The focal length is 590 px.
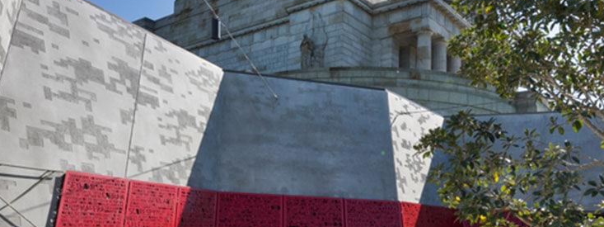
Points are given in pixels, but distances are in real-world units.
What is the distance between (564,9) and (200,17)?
2854 cm

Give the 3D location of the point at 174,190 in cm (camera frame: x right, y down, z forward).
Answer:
(-252, 156, 1276)

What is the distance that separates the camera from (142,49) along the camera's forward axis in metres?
13.4

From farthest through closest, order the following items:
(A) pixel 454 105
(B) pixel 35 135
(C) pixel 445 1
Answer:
(C) pixel 445 1 → (A) pixel 454 105 → (B) pixel 35 135

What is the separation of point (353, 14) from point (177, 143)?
51.5ft

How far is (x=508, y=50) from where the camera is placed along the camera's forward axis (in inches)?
330

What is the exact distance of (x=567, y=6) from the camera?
700 centimetres

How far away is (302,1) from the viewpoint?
1128 inches

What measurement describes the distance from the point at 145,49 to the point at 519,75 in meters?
8.42

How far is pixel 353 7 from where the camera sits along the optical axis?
27257 mm

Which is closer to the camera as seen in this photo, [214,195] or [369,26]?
[214,195]

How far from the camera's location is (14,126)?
10.5m

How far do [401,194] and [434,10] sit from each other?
44.9 ft

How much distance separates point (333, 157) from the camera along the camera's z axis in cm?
1480

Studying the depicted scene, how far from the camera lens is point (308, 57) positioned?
2728 cm

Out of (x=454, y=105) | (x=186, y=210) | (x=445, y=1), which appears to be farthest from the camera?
(x=445, y=1)

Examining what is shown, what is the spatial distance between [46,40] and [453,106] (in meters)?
14.3

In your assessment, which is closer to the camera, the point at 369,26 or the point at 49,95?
the point at 49,95

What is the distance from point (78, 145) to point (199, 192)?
9.15ft

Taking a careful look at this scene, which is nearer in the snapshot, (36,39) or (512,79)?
(512,79)

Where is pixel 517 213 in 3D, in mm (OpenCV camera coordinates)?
(2957, 1368, 7805)

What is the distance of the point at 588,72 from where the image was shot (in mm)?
7521

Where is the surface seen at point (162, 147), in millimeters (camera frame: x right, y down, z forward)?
(-2795, 691, 12945)
